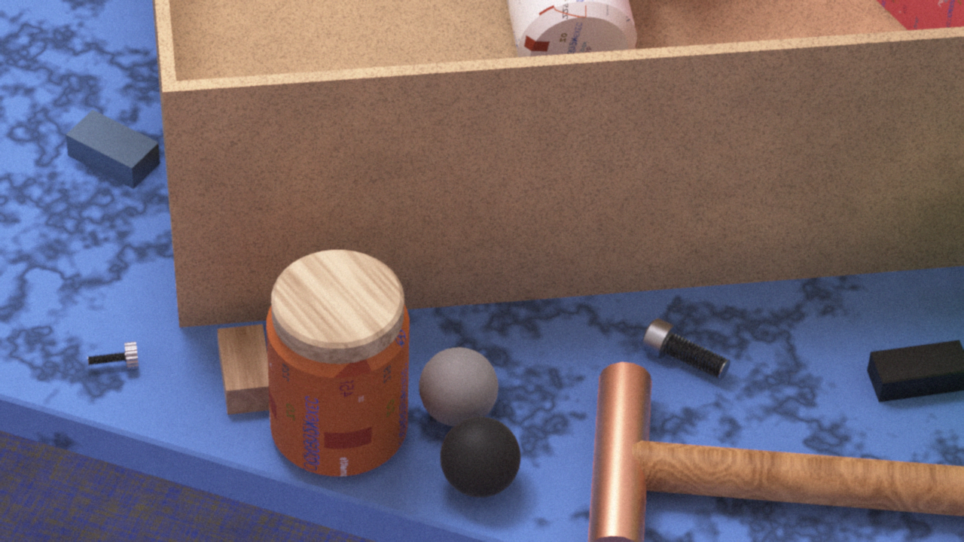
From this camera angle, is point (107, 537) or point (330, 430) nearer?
point (330, 430)

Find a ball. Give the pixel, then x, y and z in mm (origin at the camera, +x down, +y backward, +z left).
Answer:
(458,385), at (57, -1457, 12)

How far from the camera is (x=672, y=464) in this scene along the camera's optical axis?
144.2 centimetres

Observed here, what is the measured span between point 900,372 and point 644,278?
144 mm

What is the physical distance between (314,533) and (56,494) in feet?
0.69

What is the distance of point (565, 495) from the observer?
57.37 inches

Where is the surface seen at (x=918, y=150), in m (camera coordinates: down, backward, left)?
(-0.062, -1.498, -0.222)

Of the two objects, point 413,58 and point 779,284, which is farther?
point 413,58

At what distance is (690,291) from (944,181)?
0.474ft

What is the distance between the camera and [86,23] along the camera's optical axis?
167.7 centimetres

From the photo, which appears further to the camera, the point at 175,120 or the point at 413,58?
the point at 413,58

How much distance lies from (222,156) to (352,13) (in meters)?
0.27

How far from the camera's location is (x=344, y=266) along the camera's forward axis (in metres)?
1.42

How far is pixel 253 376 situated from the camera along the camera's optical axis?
147.9 cm

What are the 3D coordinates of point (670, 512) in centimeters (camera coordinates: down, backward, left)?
(11.9, -145.2, -9.3)

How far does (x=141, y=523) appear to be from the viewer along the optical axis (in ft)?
7.59

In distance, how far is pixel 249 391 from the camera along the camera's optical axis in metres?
1.48

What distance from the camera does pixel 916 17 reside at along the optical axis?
5.494 feet
